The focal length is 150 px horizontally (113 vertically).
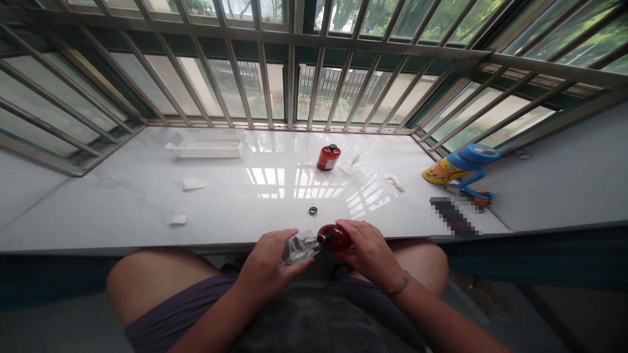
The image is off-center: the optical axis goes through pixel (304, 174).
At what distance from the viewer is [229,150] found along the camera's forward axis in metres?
0.585

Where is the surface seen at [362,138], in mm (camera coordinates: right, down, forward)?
(318, -261, 831)

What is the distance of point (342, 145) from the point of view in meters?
0.855

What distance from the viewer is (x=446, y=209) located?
547 mm

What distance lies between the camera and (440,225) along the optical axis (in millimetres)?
538

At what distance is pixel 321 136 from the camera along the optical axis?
79.9cm

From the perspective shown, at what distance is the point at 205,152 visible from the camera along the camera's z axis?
58.5 cm

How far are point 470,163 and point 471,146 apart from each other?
0.225 feet

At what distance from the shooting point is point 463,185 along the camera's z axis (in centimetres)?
54.7

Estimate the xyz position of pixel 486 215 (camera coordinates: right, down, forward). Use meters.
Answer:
(0.667, 0.198, 0.551)

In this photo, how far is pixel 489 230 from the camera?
0.537 metres

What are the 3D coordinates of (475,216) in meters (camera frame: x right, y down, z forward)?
(0.633, 0.204, 0.558)

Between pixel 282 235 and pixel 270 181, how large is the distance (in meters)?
1.122

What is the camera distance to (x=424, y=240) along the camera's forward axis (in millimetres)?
527
